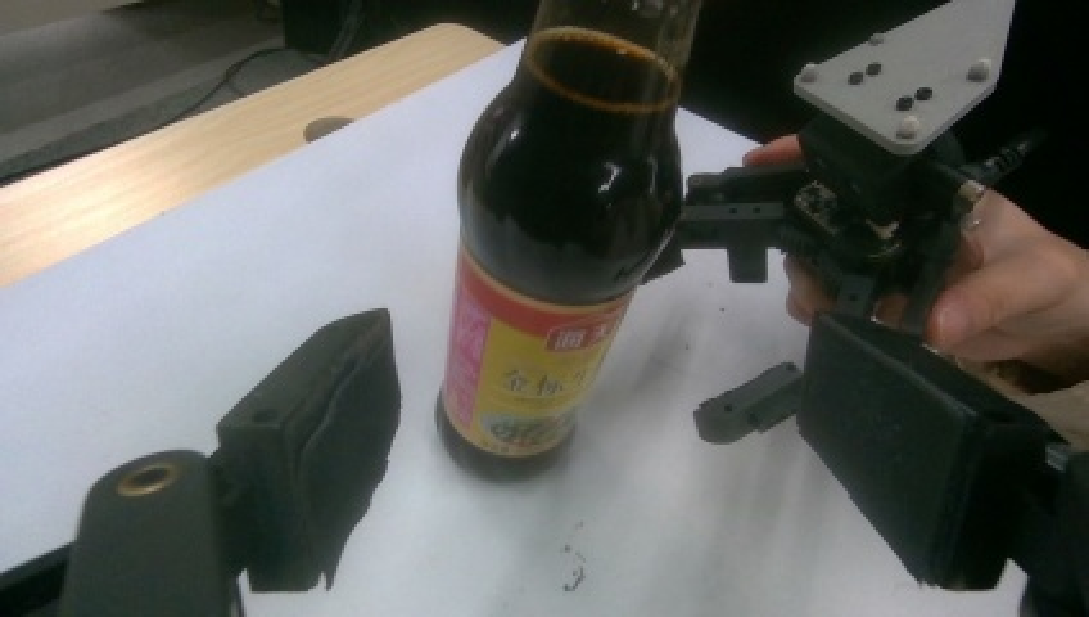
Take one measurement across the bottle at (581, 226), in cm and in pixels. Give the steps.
Actual size ≈ 5.9 cm
Edge pixels: (461, 216), (674, 235)
Size in pixels = √((674 − 461)² + (235 − 216)²) = 214 px
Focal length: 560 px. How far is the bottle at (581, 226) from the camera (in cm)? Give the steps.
Depth = focal length × actual size / size in pixels = 560 × 5.9 / 214 = 15.4 cm
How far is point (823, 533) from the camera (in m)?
0.273
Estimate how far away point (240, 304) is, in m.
0.295
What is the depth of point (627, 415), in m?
0.297
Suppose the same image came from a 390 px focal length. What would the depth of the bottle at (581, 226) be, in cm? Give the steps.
Depth = focal length × actual size / size in pixels = 390 × 5.9 / 214 = 10.8 cm
